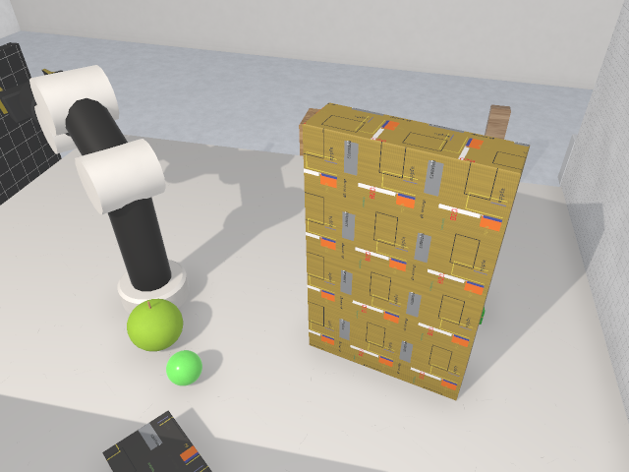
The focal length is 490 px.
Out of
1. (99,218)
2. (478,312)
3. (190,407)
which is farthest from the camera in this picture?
(99,218)

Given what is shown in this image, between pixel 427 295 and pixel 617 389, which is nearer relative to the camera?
pixel 427 295

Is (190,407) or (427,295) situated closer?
(427,295)

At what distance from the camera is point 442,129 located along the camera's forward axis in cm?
43.0

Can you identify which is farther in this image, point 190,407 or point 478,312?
point 190,407

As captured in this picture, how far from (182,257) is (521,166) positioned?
21.14 inches

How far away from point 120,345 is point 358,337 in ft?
0.980

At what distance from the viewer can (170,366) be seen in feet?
1.854

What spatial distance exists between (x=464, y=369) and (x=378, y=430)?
114mm

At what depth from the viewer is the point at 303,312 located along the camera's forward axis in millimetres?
671

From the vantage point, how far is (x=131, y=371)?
1.978 ft

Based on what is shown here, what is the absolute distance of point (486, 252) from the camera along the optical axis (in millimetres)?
425

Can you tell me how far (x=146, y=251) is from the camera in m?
0.621

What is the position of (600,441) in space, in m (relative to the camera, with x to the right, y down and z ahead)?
(0.309, 0.222, 0.514)

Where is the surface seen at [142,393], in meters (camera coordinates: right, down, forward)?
(-0.194, 0.180, 0.578)

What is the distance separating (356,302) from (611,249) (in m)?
0.371

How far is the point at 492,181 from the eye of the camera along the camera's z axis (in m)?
0.384

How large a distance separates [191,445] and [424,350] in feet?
0.845

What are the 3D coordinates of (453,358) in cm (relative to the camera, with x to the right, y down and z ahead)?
(14.9, 13.1, 51.9)

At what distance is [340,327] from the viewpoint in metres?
0.577

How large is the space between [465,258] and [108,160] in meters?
0.386

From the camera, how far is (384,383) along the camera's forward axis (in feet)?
1.898

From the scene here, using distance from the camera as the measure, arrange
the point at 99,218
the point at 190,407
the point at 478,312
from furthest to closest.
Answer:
the point at 99,218 > the point at 190,407 > the point at 478,312
